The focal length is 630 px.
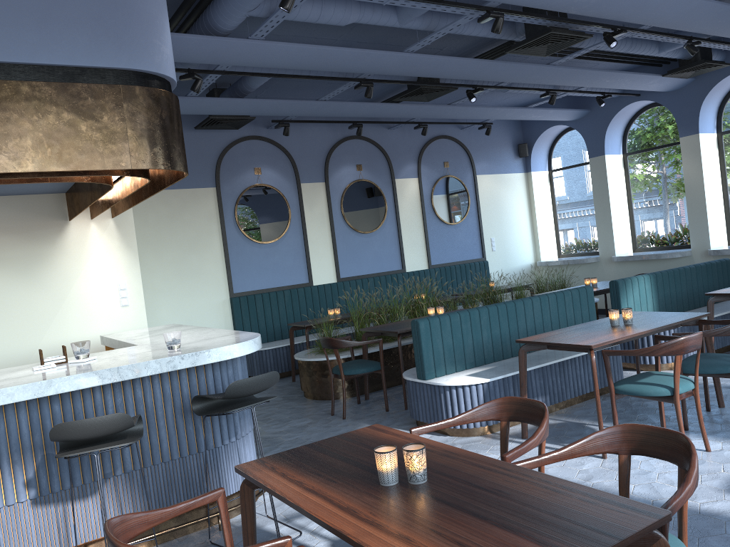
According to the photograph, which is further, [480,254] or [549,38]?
[480,254]

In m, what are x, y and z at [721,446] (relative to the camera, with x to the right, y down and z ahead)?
(2.34, 1.14, 4.16)

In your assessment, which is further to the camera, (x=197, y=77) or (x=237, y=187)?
(x=237, y=187)

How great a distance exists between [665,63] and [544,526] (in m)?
9.35

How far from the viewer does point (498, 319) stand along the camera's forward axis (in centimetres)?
561

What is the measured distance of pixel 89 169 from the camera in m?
3.61

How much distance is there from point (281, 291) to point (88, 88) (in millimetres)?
5604

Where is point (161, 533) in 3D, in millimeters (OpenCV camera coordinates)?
(-1153, 1477, 3583)

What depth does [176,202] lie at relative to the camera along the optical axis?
8.37m

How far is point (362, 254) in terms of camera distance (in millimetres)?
9902

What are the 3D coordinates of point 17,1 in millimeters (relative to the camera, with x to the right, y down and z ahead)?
(-1896, -1484, 3450)

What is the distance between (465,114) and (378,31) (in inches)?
112

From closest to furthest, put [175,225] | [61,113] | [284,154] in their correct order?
1. [61,113]
2. [175,225]
3. [284,154]

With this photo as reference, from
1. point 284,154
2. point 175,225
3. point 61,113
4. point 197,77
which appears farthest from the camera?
point 284,154

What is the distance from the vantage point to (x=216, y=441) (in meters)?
3.87

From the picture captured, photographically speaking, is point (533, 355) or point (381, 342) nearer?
point (533, 355)

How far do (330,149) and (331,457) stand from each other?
7.64 metres

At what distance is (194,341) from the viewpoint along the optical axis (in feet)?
13.6

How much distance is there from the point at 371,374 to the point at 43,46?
181 inches

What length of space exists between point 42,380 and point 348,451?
169cm

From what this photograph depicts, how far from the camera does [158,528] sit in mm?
3681

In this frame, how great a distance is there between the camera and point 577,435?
4.72 meters

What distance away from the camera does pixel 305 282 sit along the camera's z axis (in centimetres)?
935
